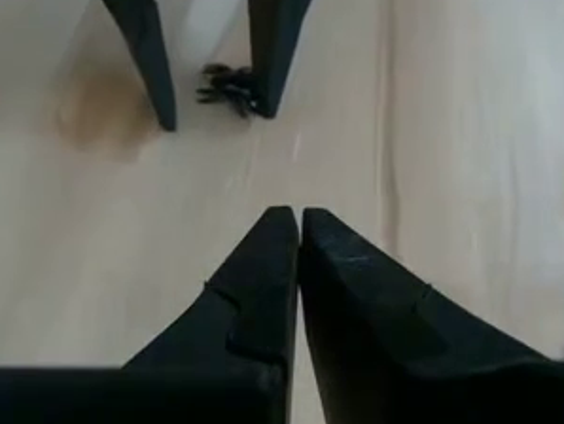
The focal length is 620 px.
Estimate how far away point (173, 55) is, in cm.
26.8
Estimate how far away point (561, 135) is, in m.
0.291
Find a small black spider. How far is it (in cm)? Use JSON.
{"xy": [228, 84], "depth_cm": 26.0}
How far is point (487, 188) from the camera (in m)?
0.261
